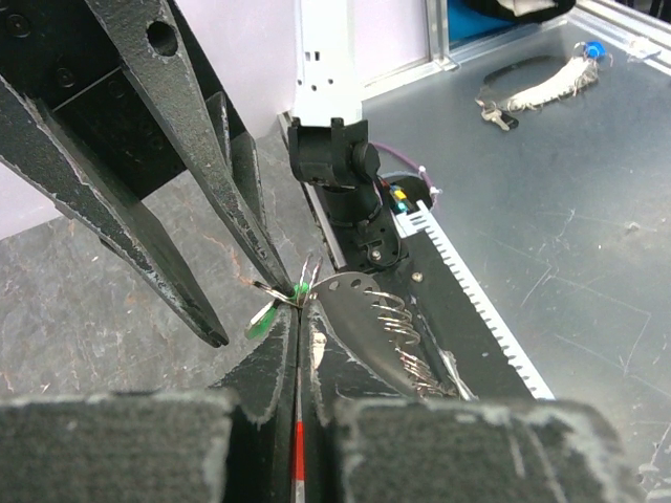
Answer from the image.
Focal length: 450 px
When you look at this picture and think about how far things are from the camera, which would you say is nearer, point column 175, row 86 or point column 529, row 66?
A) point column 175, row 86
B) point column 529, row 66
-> A
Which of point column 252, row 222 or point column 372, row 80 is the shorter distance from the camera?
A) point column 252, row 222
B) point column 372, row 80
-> A
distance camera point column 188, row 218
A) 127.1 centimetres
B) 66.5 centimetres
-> B
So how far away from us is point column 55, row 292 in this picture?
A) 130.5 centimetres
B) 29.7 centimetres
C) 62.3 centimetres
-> C
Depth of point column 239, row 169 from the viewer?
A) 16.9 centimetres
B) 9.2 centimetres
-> A
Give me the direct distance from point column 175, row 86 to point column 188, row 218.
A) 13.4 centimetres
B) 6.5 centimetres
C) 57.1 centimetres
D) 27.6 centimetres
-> C
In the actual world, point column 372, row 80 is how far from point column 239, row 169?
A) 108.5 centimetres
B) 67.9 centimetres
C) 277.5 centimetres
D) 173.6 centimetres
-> B
